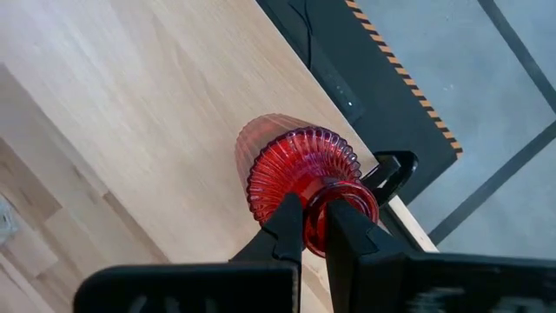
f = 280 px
how far between the spot at pixel 323,223 and the red vase at 295,175
4.1 cm

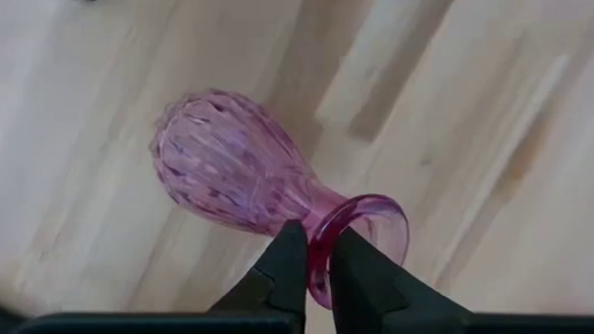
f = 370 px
how far between the spot at pixel 329,151 and the spot at pixel 508,200
13.3 cm

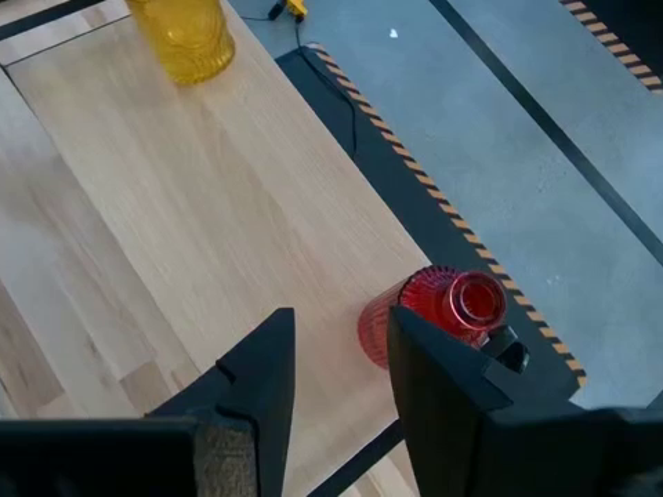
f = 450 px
how far between the spot at pixel 637,141 and the spot at pixel 170,192
204.8 cm

